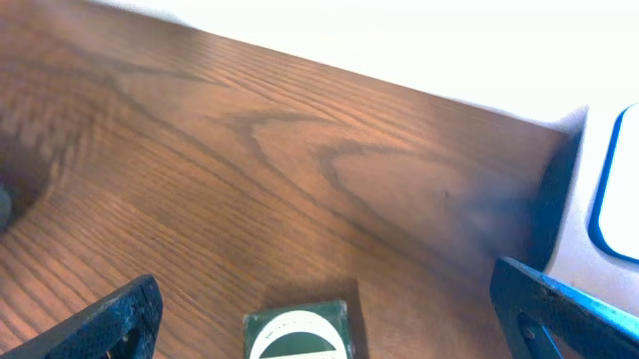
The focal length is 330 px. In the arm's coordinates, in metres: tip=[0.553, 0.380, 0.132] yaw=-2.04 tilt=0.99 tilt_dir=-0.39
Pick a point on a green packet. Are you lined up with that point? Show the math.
Green packet: pixel (301, 332)
Where the gripper would land if lowered vertically: (338, 337)
Gap right in the image ≈ -0.021 m
Gap up in the image ≈ 0.003 m
Image right, in the arm's axes = (cos(yaw), sin(yaw)) = (cos(-2.04), sin(-2.04)) = (-0.452, -0.892)
Image up, in the arm's axes = (-sin(yaw), cos(yaw)) = (0.892, -0.452)
Move = gap right × image right + gap up × image up = -0.021 × (-0.452, -0.892) + 0.003 × (0.892, -0.452) = (0.012, 0.017) m
Goal = tip + move = (0.553, 0.380) + (0.012, 0.017) = (0.565, 0.397) m
Length of the move = √(0.012² + 0.017²) = 0.021 m
Lined up (within 0.02 m)? 0.021 ≥ 0.02, so no
